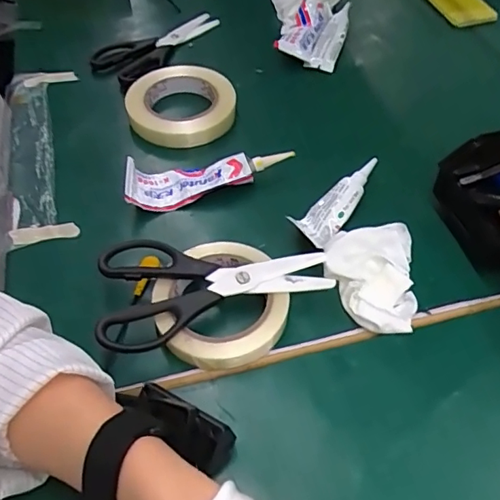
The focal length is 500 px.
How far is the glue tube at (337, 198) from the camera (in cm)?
48.8
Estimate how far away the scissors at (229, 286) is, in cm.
40.6
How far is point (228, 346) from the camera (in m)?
0.40
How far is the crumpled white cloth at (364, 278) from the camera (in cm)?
42.3
